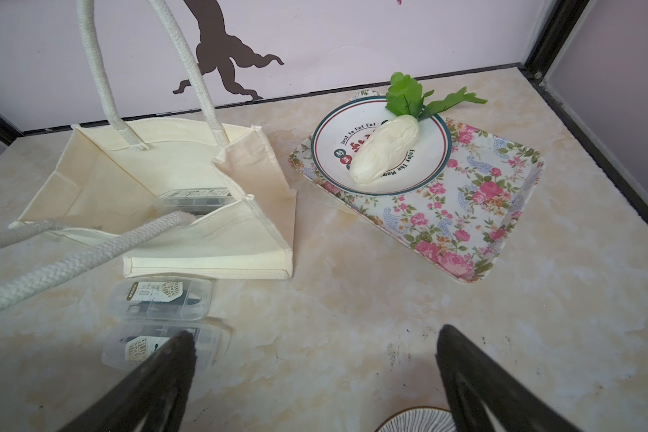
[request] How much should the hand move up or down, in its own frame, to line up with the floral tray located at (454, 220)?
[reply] down 0.07 metres
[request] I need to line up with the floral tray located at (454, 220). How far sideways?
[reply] right 0.17 metres
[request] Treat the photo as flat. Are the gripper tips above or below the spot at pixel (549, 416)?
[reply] above
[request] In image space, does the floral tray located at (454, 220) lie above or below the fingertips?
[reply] above
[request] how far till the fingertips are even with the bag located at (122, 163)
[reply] 0.23 metres
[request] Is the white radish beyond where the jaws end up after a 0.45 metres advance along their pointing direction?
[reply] no
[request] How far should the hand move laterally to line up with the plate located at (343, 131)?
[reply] right 0.04 metres
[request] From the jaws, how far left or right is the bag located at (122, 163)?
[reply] left 0.25 metres
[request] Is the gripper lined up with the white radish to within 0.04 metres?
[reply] no
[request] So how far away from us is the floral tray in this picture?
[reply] 0.31 metres
